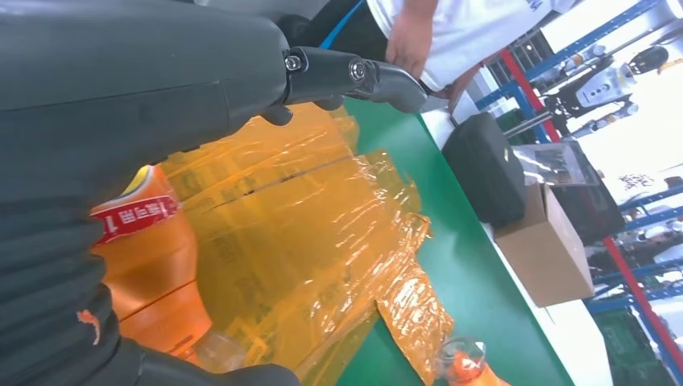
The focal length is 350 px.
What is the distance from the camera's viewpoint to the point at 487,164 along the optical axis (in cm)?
77.5

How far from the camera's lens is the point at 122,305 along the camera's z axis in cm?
15.9

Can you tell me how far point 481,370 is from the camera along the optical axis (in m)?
0.39
